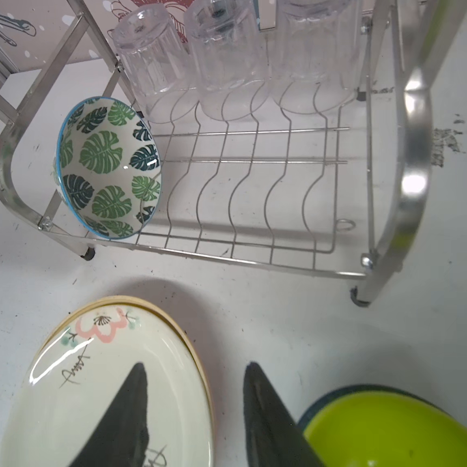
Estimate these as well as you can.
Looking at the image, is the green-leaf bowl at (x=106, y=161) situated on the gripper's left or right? left
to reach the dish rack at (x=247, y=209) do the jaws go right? yes
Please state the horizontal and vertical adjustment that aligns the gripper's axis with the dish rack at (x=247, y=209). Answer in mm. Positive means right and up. (62, -43)
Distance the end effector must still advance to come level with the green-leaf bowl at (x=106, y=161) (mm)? 238
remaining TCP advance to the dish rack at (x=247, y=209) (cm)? 22
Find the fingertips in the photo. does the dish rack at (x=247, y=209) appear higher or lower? higher
